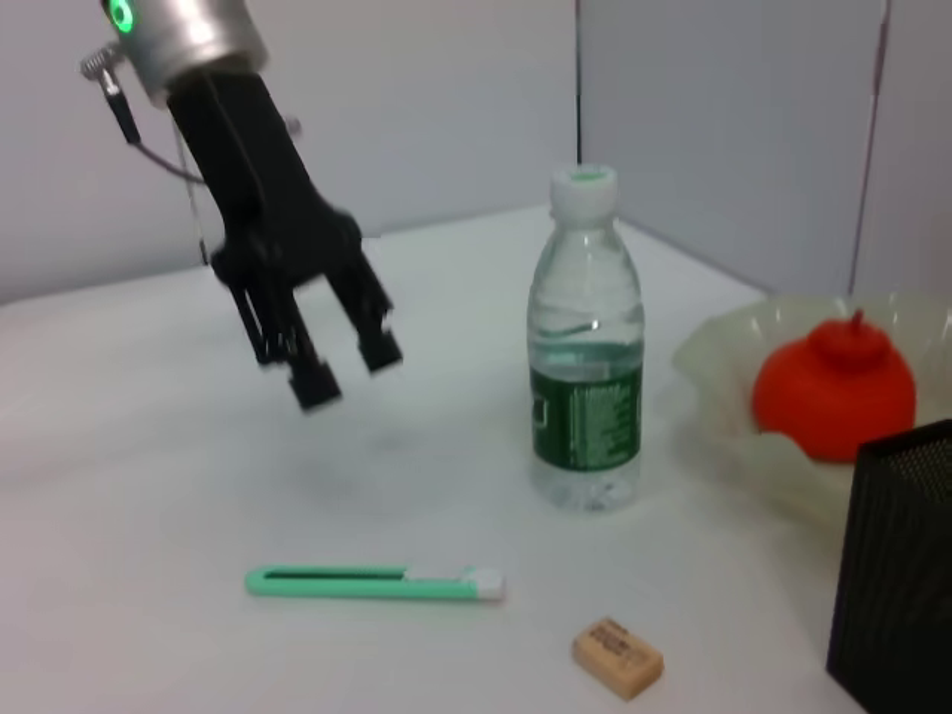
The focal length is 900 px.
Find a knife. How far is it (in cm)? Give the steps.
Position in the image: (372, 585)
Opposite edges: (246, 579), (503, 586)
Apparent span = sqrt((503 - 246)^2 + (586 - 579)^2) = 257 px
Physical span: about 12.7 cm
Distance = focal length * physical span / apparent span = 900 * 12.7 / 257 = 44.5 cm
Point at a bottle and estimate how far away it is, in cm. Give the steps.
Position in the image: (585, 372)
Opposite edges: (586, 165), (586, 510)
Apparent span = 510 - 165 = 345 px
Physical span: about 18.0 cm
Distance = focal length * physical span / apparent span = 900 * 18.0 / 345 = 47.0 cm
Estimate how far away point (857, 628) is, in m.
0.352
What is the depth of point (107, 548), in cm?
48.0
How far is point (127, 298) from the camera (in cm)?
80.3
